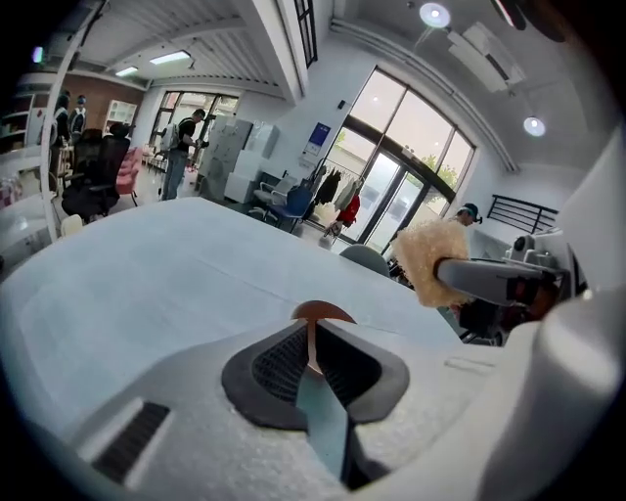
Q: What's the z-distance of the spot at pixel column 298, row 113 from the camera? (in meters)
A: 2.50 m
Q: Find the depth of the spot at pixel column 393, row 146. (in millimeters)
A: 2852 mm
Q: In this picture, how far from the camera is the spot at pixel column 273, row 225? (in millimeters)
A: 2415 mm
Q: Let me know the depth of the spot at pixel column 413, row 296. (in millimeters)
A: 569 mm
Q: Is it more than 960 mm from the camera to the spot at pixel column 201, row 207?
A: no
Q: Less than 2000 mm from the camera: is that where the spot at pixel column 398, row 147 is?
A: no
